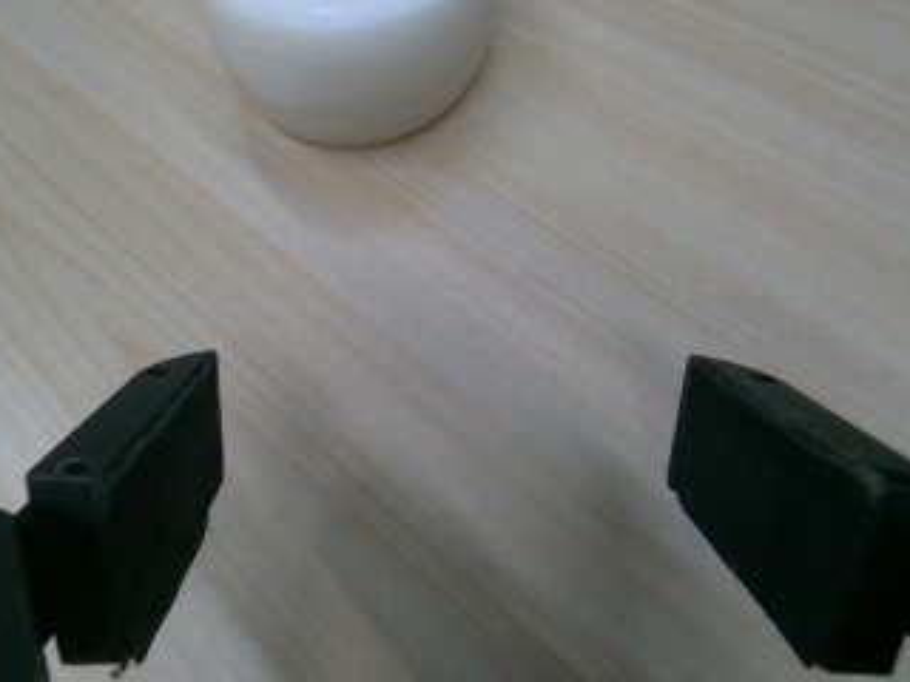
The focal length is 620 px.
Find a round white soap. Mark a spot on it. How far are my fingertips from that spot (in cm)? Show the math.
Where the fingertips would meet: at (434, 376), depth: about 11.2 cm
Round white soap: at (351, 69), depth: about 12.5 cm
Forward = object depth - fingertip depth = 12.5 - 11.2 = 1.3 cm
Right of the fingertips: about -1.6 cm
Down from the fingertips: about -6.1 cm
Straight-line distance = sqrt(forward^2 + right^2 + down^2) = sqrt(1.3^2 + (-1.6)^2 + (-6.1)^2) = 6.4 cm
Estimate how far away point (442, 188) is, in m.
0.14
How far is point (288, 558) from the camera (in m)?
0.12
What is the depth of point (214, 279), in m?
0.14
